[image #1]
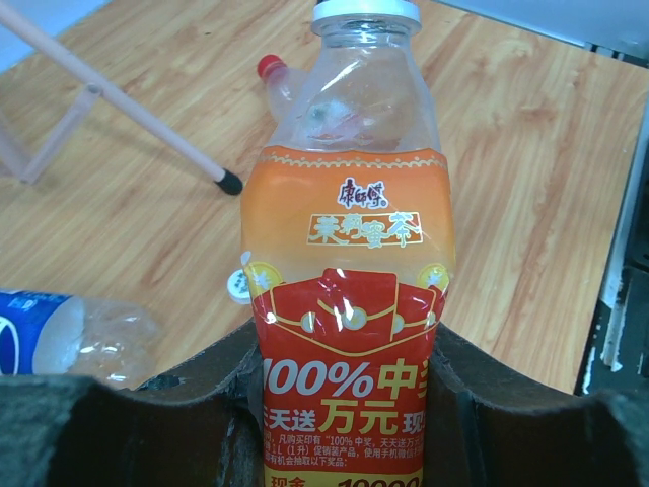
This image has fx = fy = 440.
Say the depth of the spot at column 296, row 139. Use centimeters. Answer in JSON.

{"estimate_cm": 10.2}

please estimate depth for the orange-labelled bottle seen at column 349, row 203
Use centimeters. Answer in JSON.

{"estimate_cm": 9.1}

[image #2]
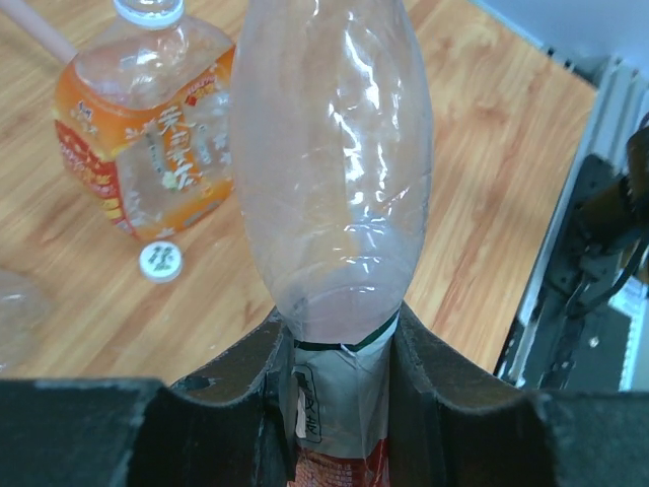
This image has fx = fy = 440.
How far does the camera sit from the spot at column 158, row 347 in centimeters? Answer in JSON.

{"estimate_cm": 32.1}

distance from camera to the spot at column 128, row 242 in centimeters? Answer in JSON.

{"estimate_cm": 34.5}

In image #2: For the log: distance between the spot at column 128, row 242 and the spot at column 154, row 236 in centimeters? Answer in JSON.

{"estimate_cm": 3.2}

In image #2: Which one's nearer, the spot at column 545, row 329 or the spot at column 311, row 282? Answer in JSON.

{"estimate": "spot at column 311, row 282"}

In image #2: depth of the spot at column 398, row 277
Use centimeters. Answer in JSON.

{"estimate_cm": 10.7}

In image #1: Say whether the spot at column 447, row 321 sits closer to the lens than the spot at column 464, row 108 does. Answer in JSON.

{"estimate": true}

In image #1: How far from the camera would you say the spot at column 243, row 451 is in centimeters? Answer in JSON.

{"estimate_cm": 7.4}

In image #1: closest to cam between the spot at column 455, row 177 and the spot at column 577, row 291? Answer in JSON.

{"estimate": "spot at column 577, row 291"}

